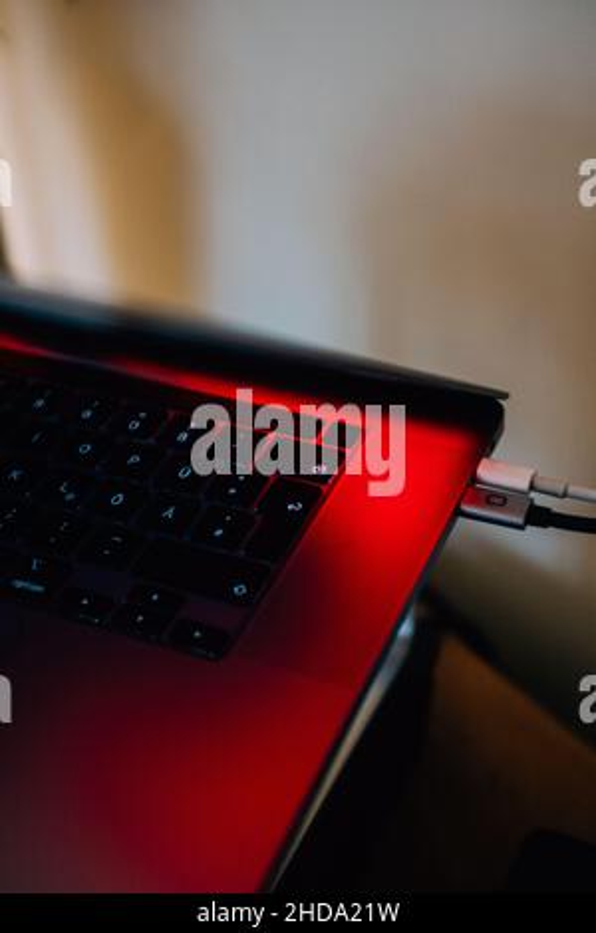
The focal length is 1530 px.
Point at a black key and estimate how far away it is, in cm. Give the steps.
Position in the image: (201, 572)
Edges: (142, 558), (263, 584)
Apparent size = sqrt((263 - 142)**2 + (584 - 558)**2) = 124 px
Real size ~ 3.9 cm
Distance from the camera = focal length * real size / apparent size = 1530 * 3.9 / 124 = 48.1 cm
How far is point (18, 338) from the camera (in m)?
0.595
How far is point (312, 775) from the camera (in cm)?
42.8
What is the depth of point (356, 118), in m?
0.575
